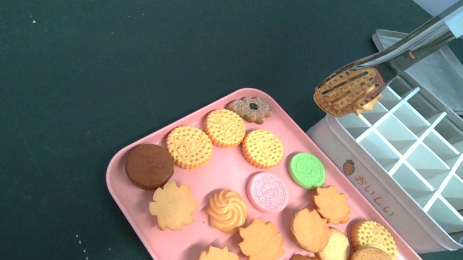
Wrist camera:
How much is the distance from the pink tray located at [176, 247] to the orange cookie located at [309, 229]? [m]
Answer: 0.130 metres.
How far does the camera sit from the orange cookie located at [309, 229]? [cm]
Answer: 25.5 centimetres.
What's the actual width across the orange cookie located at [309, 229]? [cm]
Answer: 4.2 centimetres.
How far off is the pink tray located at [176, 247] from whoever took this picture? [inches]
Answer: 9.0 inches.
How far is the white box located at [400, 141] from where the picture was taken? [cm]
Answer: 31.6 centimetres.
